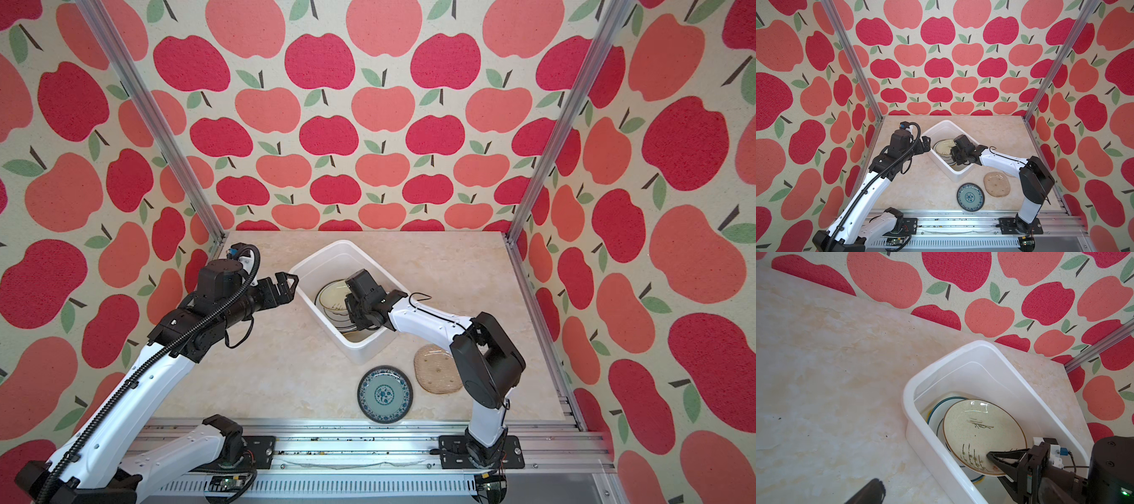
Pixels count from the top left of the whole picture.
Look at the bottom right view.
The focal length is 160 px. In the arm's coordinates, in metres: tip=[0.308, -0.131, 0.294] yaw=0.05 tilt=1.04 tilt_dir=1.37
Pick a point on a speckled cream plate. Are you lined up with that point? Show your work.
Speckled cream plate: at (980, 432)
Where the gripper would land if lowered vertically: (902, 492)
Error right in the picture ≈ 0.137 m
Error up in the picture ≈ 0.105 m
Picture right, in the arm's axes = (cos(yaw), sin(yaw)) = (cos(0.05), sin(0.05)) = (0.999, 0.050)
Picture up, in the arm's axes = (-sin(yaw), cos(yaw)) = (-0.050, 0.999)
Move = error right × picture right + error up × picture up = 0.137 × (0.999, 0.050) + 0.105 × (-0.050, 0.999) = (0.132, 0.112) m
New position = tip + move = (0.308, -0.131) + (0.132, 0.112) = (0.440, -0.019) m
Length of the move = √(0.132² + 0.112²) = 0.173 m
Lined up (within 0.02 m)? 0.173 ≥ 0.02, so no
